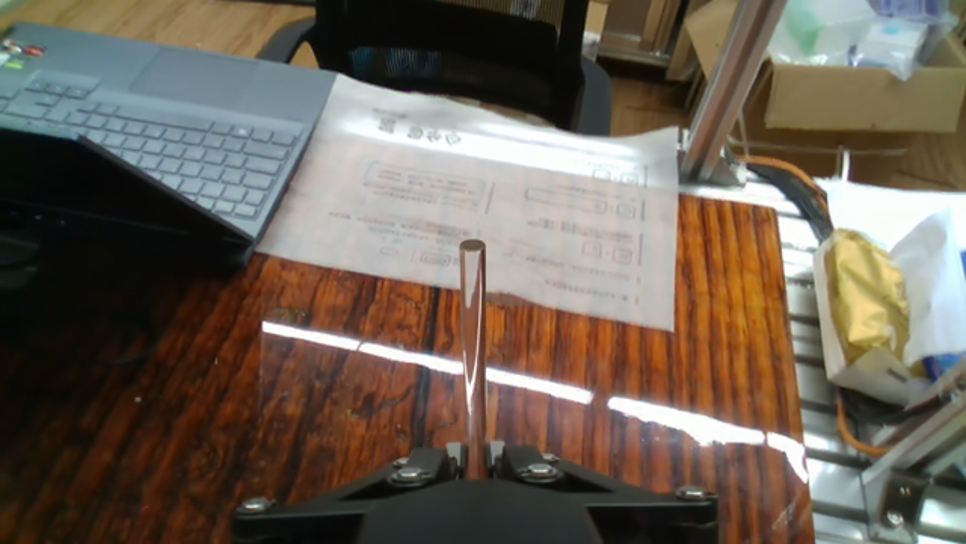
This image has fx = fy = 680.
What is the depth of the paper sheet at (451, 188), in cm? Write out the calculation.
Real size ≈ 34.2 cm
Edges: (304, 161), (675, 230)
Apparent size = √((675 − 304)² + (230 − 161)²) = 377 px
Depth = focal length × real size / apparent size = 680 × 34.2 / 377 = 61.7 cm
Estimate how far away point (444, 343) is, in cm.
51.7
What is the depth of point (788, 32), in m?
1.522
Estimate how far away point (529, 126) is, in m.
0.682
